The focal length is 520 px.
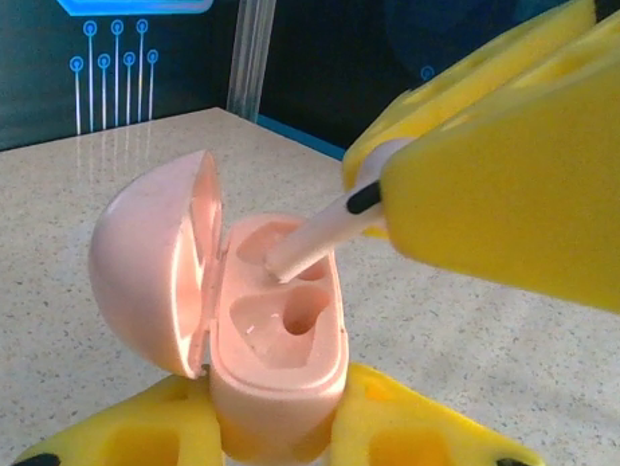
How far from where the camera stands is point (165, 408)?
0.235ft

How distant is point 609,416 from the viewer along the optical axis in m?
0.381

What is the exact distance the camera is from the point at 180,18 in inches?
26.13

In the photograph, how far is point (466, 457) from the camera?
0.210 feet

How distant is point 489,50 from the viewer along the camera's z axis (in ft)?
0.355

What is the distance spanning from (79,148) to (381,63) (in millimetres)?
393

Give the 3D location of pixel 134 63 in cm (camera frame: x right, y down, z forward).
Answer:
(-22.1, -21.3, 63.5)

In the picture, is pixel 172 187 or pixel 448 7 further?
pixel 448 7

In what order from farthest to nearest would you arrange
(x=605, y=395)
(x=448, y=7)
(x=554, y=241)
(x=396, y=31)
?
(x=396, y=31)
(x=448, y=7)
(x=605, y=395)
(x=554, y=241)

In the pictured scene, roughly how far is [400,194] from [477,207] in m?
0.010

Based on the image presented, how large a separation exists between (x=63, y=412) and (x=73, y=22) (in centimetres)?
43.8

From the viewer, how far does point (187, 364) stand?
69 mm

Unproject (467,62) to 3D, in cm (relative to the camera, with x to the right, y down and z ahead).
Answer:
(3.3, -3.6, 11.0)

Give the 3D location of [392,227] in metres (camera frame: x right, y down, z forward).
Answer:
(0.012, -0.001, 0.077)

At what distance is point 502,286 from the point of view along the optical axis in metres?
0.501

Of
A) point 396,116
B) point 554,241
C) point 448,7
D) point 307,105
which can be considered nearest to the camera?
point 554,241

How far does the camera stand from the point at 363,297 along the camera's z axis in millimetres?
442

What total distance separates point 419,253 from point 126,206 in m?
0.043

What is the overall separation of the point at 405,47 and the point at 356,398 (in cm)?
64.5

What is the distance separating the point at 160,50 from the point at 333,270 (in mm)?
649

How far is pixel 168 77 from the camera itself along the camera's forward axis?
0.689 m

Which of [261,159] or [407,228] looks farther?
[261,159]

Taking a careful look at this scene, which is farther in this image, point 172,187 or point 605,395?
point 605,395
